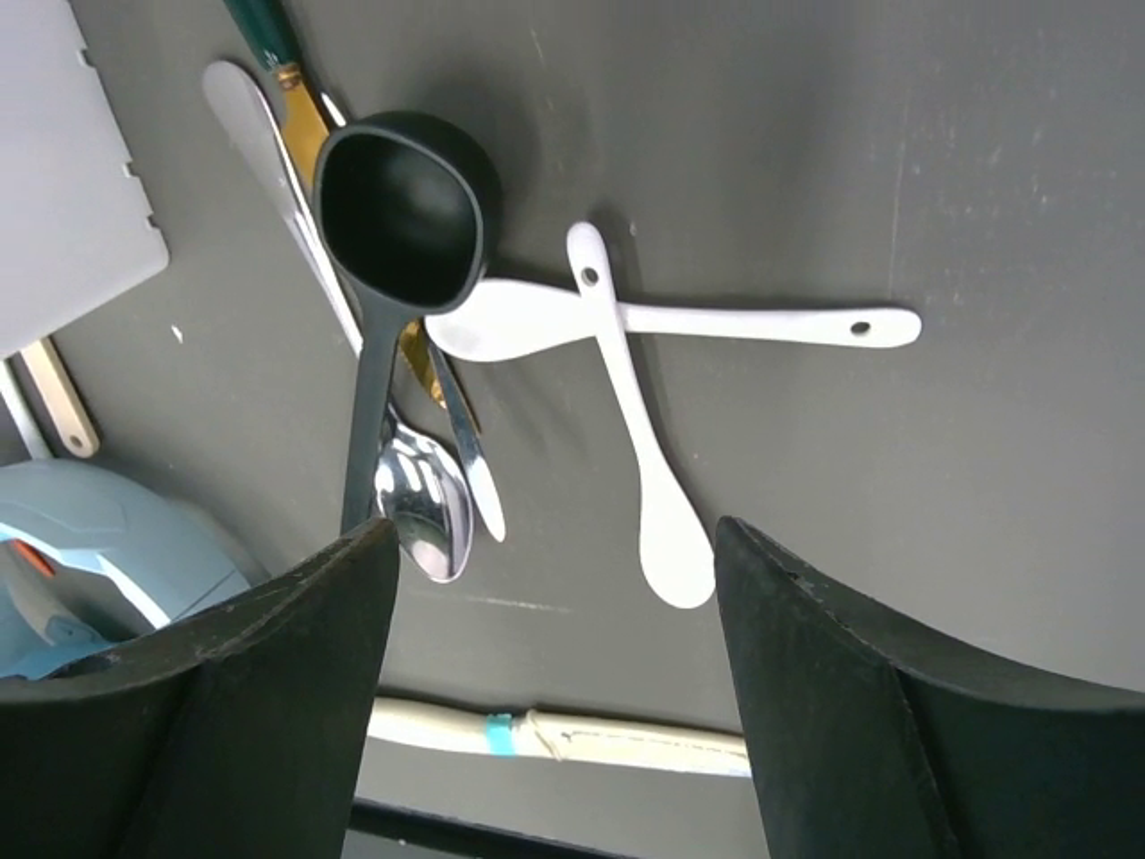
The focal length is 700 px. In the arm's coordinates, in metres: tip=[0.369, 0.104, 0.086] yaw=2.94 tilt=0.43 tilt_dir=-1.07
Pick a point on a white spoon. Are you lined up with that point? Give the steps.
White spoon: at (677, 562)
Where the gripper would land: (619, 398)
Gap right in the picture ≈ 0.021 m
Gap up in the picture ≈ -0.058 m
Picture right, in the arm's axes = (cos(yaw), sin(yaw)) = (cos(2.94), sin(2.94)) = (-0.980, 0.200)
Picture up, in the arm's axes = (-sin(yaw), cos(yaw)) = (-0.200, -0.980)
Move = gap right × picture right + gap up × picture up = 0.021 × (-0.980, 0.200) + (-0.058) × (-0.200, -0.980) = (-0.009, 0.061) m
Goal = tip + move = (0.369, 0.104) + (-0.009, 0.061) = (0.360, 0.165) m
Distance to move = √((-0.009)² + 0.061²) = 0.062 m
Lined up (within 0.02 m)? 0.062 ≥ 0.02, so no
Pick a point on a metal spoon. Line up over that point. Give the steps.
Metal spoon: at (419, 482)
Where the gripper would land: (619, 398)
Gap right in the picture ≈ -0.067 m
Gap up in the picture ≈ -0.043 m
Picture right, in the arm's axes = (cos(yaw), sin(yaw)) = (cos(2.94), sin(2.94)) = (-0.980, 0.200)
Picture up, in the arm's axes = (-sin(yaw), cos(yaw)) = (-0.200, -0.980)
Move = gap right × picture right + gap up × picture up = -0.067 × (-0.980, 0.200) + (-0.043) × (-0.200, -0.980) = (0.074, 0.029) m
Goal = tip + move = (0.369, 0.104) + (0.074, 0.029) = (0.443, 0.133) m
Distance to move = √(0.074² + 0.029²) = 0.079 m
Lined up already (within 0.02 m)? 0.079 ≥ 0.02, so no
